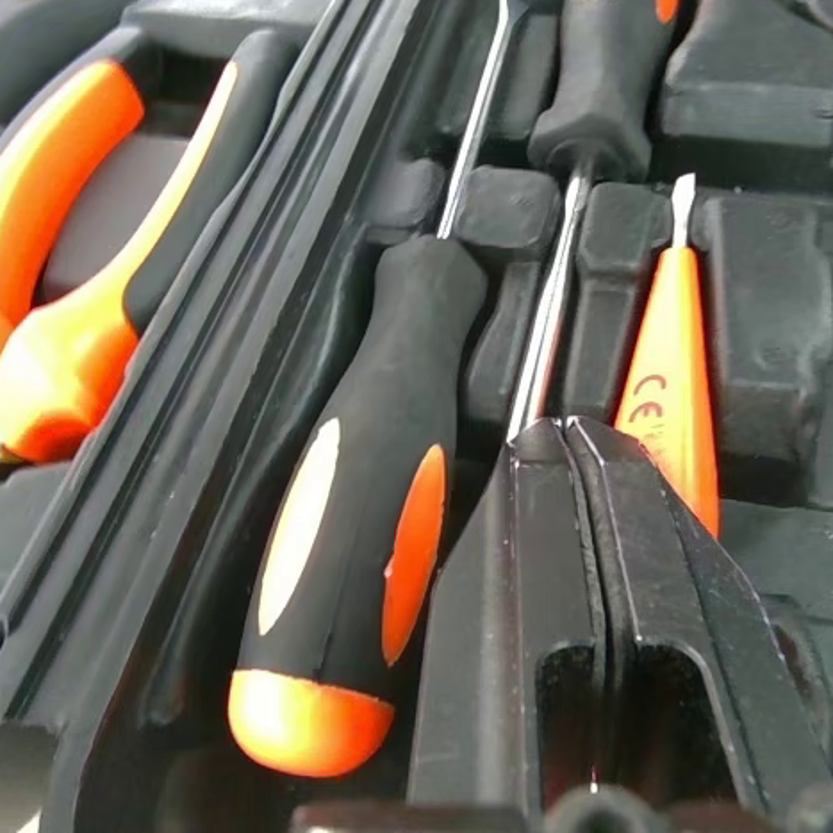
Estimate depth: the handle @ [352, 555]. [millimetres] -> 96 mm
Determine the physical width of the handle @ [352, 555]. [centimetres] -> 2.2 cm
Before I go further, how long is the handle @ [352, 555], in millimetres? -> 85 mm
